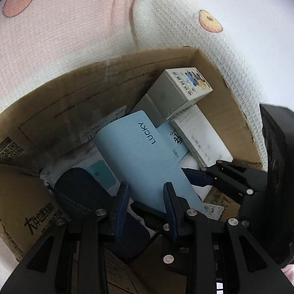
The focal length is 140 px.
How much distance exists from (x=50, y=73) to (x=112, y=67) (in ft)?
0.620

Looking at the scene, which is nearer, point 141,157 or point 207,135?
point 141,157

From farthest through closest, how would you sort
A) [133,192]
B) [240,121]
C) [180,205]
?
[240,121] > [133,192] > [180,205]

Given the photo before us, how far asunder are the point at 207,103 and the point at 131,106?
10.8cm

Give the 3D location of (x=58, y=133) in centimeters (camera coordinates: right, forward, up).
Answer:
(-7.5, 10.0, 1.2)

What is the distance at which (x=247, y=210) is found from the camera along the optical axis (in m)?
0.078

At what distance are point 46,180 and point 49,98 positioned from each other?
0.343 ft

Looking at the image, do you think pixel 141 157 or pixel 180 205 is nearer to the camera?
pixel 180 205

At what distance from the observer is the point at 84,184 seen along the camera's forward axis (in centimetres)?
13.6

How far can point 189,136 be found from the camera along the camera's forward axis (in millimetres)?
172

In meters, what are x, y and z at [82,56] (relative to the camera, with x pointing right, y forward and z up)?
(-0.123, 0.203, 0.173)

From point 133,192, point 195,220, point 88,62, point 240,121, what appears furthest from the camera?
point 88,62

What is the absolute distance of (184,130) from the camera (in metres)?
0.171

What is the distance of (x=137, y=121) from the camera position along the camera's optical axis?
13.8 cm

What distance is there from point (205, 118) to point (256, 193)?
0.436 feet

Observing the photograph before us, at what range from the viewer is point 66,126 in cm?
10.3

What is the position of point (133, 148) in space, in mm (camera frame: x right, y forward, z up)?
(-13, 128, -2)

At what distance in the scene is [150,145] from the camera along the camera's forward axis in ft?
0.444

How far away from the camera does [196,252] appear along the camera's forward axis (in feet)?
0.159

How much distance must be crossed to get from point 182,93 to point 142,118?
47 mm

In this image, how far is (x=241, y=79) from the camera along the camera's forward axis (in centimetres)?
14.6

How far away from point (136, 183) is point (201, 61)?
172 millimetres
